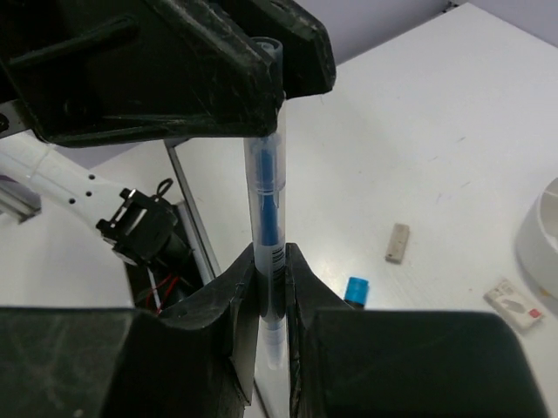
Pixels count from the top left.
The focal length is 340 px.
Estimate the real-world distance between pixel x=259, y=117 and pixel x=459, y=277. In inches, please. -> It's about 17.4 inches.
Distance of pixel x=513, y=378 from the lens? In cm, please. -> The camera is 3.0 centimetres from pixel x=513, y=378.
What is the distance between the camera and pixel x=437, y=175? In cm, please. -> It's roughly 51.8 centimetres from the lens.
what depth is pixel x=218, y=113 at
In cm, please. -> The camera is 7.2 centimetres from pixel x=218, y=113.
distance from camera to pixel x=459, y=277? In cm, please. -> The camera is 43.1 centimetres from pixel x=459, y=277.
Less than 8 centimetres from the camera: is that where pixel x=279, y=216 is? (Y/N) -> N
